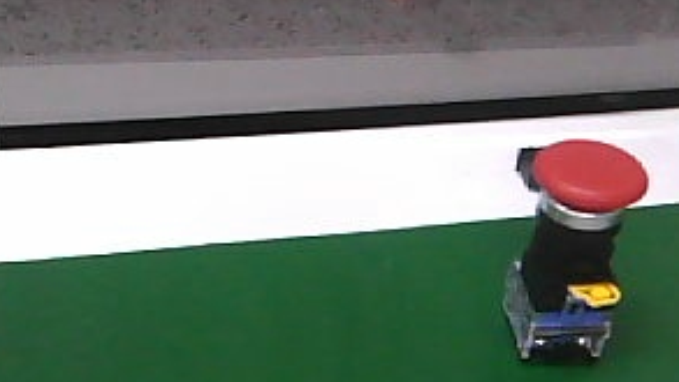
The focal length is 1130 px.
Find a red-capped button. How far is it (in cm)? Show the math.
Location: (585, 174)
Edge pixels: (534, 175), (647, 175)
Apparent span = 647 − 534 = 113 px
Real span ≈ 3.7 cm
Distance = focal length × real span ÷ apparent span = 1130 × 3.7 ÷ 113 = 37.0 cm
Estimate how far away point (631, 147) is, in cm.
65.8
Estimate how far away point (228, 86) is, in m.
0.622
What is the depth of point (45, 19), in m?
0.562
